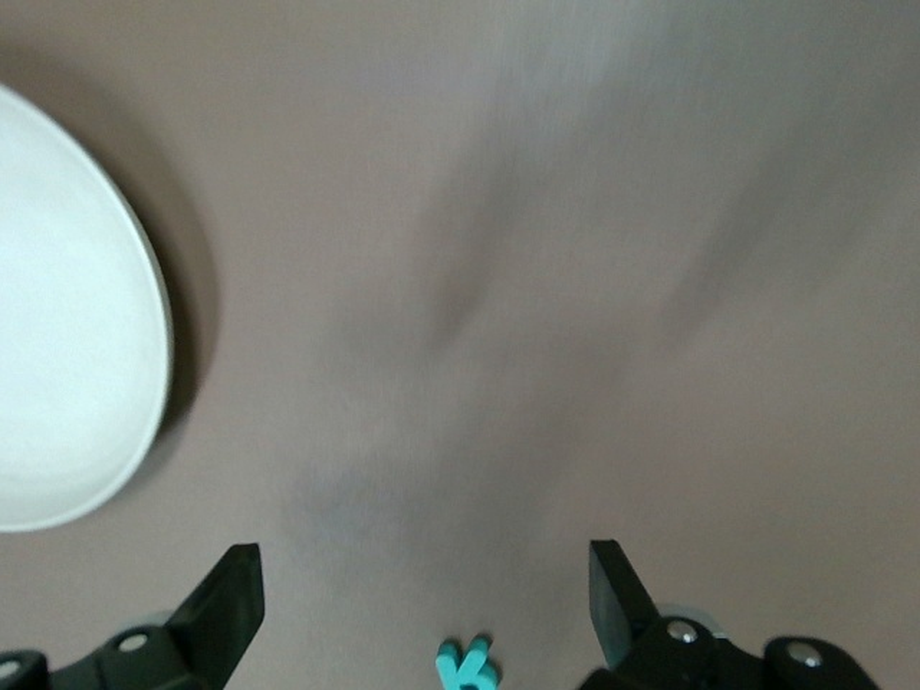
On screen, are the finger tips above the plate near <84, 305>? no
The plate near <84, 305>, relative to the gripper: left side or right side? left
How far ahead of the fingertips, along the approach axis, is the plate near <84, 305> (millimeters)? 90
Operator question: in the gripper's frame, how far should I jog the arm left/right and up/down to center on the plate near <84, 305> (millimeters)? left 156, up 68
